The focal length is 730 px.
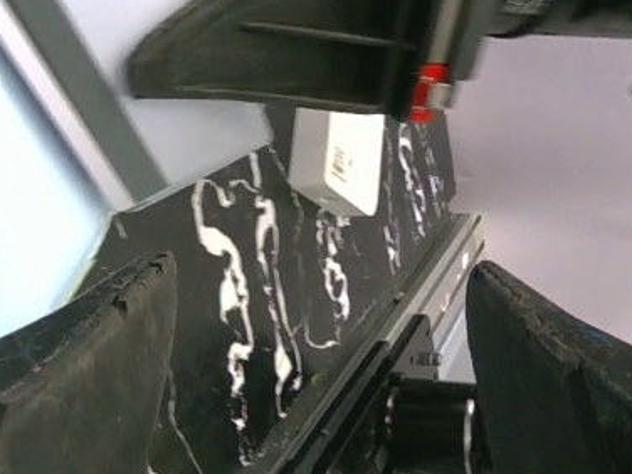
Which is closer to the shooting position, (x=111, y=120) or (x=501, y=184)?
(x=111, y=120)

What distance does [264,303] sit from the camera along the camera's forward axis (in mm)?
366

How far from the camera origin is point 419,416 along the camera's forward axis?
464 mm

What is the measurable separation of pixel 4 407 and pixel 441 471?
429mm

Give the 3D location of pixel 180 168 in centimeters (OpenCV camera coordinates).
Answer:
(-4.5, -2.3, 24.1)

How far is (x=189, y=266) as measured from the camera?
310 mm

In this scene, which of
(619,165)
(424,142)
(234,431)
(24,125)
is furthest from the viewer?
(619,165)

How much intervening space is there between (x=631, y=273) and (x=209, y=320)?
0.49m

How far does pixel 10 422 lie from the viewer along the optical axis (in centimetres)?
7.5

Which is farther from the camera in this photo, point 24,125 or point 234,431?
point 234,431

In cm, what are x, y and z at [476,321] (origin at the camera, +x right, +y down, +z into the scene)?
(3.1, 1.6, 14.1)

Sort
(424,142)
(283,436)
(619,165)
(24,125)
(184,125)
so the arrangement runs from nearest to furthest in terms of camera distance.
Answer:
1. (24,125)
2. (184,125)
3. (283,436)
4. (424,142)
5. (619,165)

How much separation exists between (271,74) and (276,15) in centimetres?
1.9

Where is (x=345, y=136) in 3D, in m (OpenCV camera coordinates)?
(0.017, -0.056, 0.402)

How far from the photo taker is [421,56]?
0.22 meters

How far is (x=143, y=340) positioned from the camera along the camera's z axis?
0.418 ft

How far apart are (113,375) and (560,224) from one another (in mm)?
633

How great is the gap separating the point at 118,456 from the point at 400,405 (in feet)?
1.24

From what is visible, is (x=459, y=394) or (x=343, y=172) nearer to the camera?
(x=343, y=172)

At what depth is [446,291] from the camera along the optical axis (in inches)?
25.19

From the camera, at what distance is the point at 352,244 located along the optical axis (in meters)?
0.46

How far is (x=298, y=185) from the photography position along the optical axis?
38.8cm

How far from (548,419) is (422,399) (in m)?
0.40
